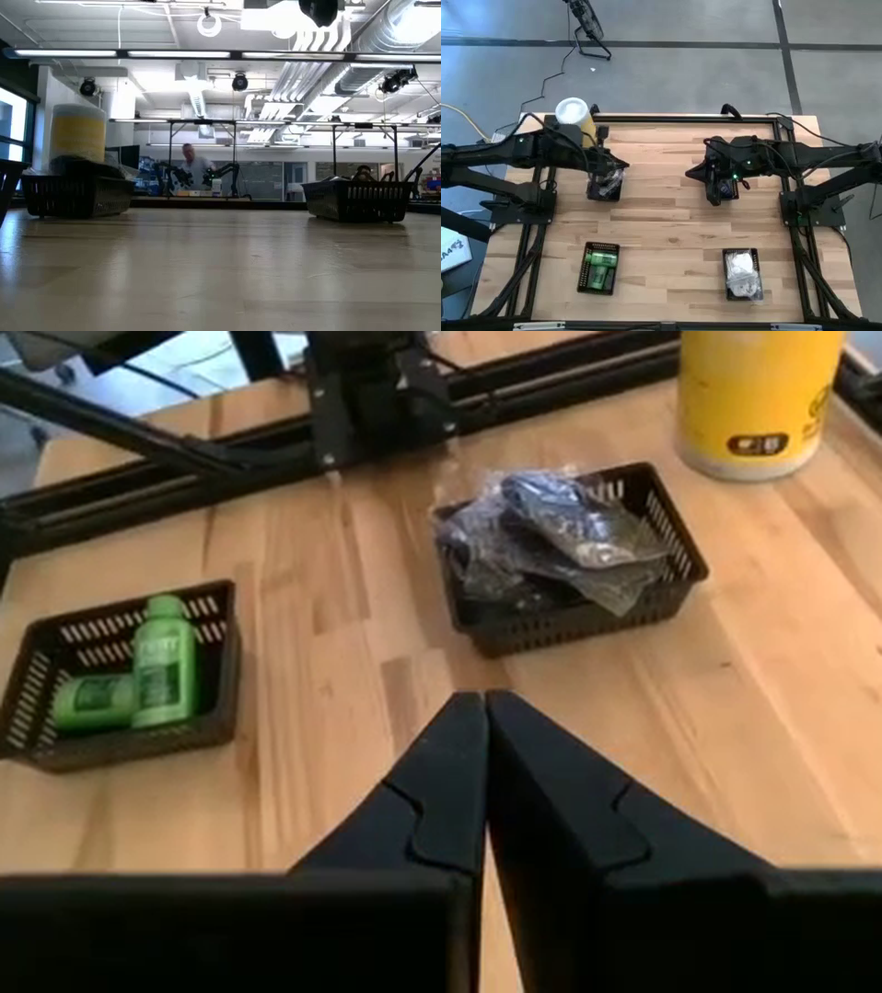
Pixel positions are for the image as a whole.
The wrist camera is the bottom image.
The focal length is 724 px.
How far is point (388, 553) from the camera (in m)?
0.568
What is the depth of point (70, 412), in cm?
56.1
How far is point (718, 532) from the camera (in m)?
0.516
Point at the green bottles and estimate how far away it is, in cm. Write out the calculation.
Position in the image: (155, 663)
Edges: (134, 661), (196, 661)
Size in the image = 196 − 134 = 62 px
Actual size ≈ 4.0 cm
Distance from the camera = focal length × actual size / size in the image = 724 × 4.0 / 62 = 46.7 cm
